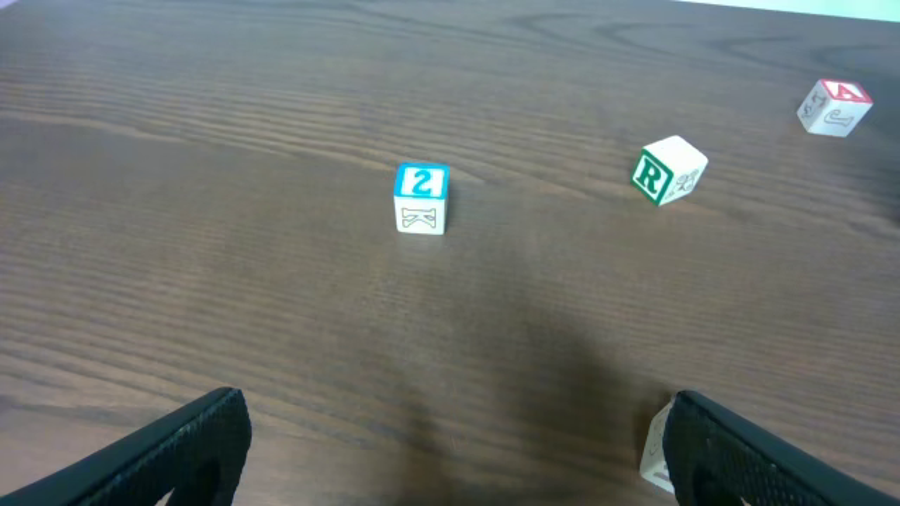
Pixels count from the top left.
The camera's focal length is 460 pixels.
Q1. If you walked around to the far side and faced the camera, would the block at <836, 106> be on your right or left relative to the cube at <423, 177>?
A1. Left.

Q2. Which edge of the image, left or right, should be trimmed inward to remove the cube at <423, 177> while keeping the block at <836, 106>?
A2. Left.

